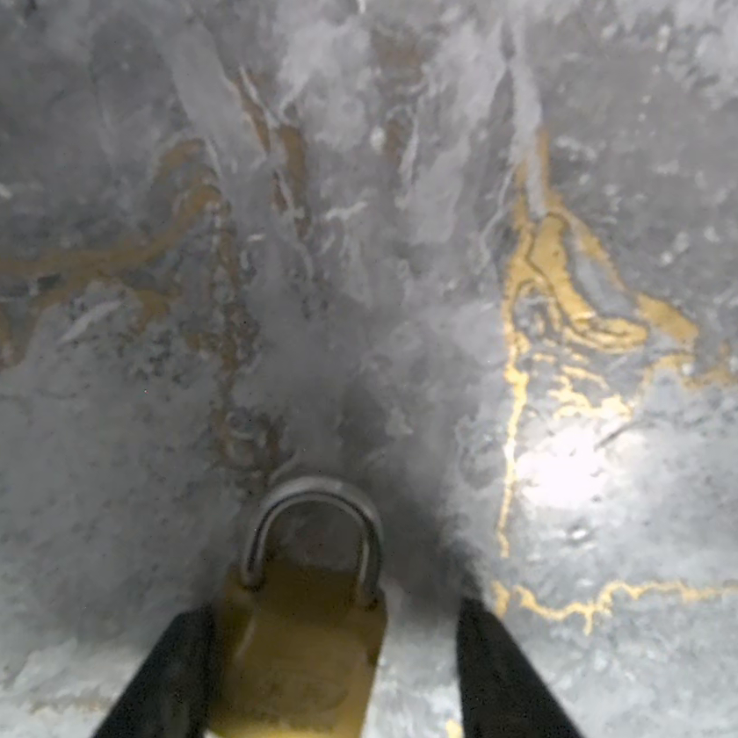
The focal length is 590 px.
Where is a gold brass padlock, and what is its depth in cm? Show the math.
Pixel: (302, 618)
Edge pixels: (222, 600), (383, 637)
Size in the image = √((383 − 222)² + (637 − 600)²) = 165 px
Real size ≈ 2.4 cm
Depth = focal length × real size ÷ size in the image = 590 × 2.4 ÷ 165 = 8.6 cm
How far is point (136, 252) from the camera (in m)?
0.081
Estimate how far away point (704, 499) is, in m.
0.088
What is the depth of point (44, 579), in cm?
9.5
